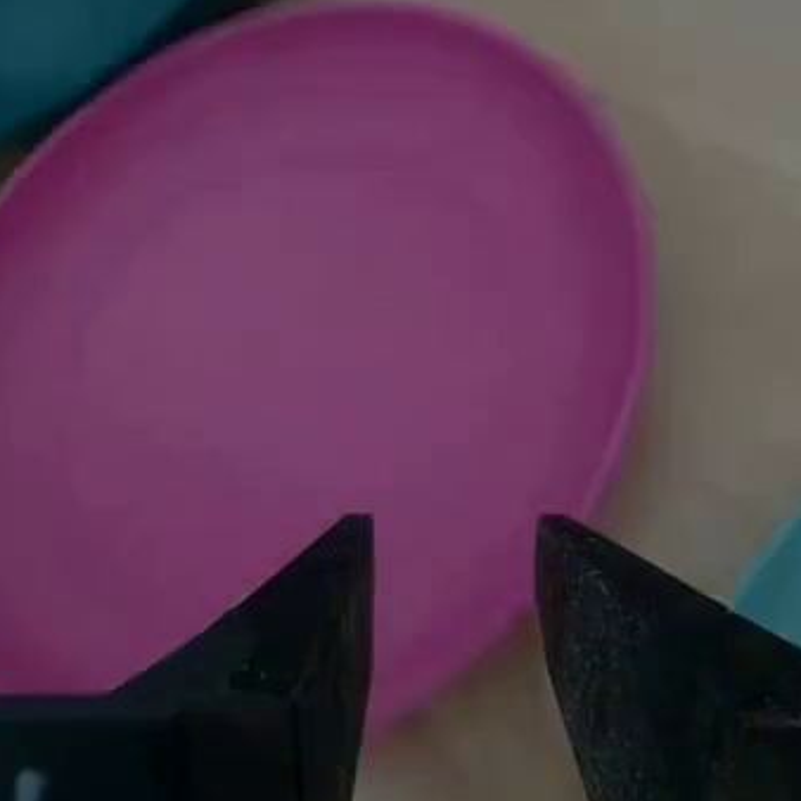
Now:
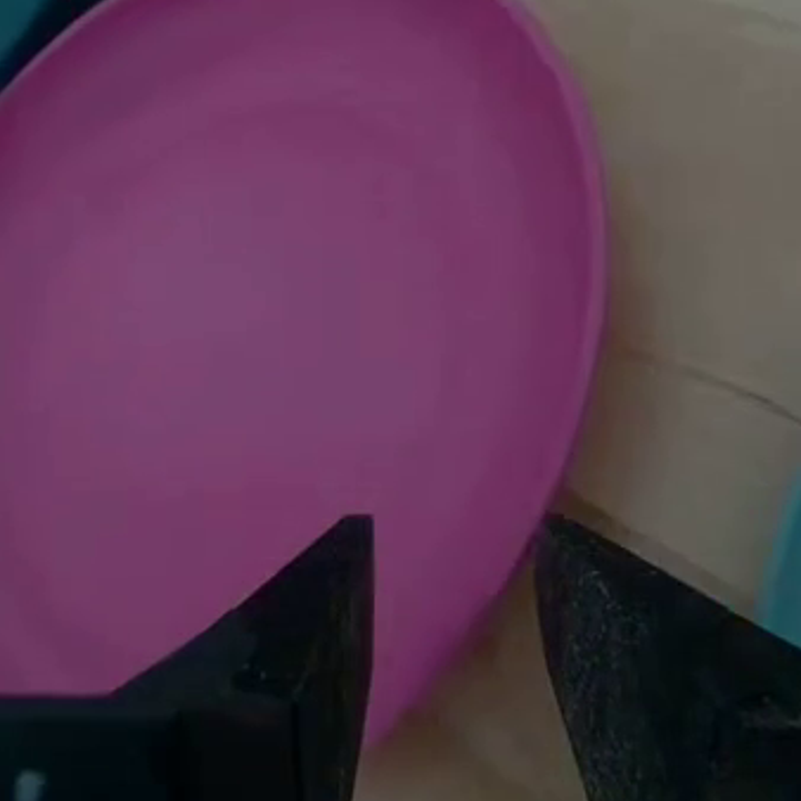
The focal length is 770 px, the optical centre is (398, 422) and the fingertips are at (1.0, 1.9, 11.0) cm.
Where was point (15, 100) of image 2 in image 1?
[119, 101]
